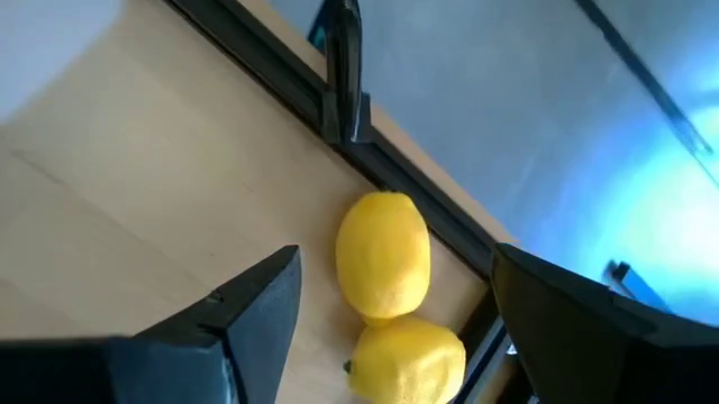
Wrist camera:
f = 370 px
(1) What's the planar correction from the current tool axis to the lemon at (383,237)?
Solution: right by 0.002 m, then down by 0.026 m
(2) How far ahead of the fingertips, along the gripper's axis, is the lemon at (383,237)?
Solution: 0.069 m
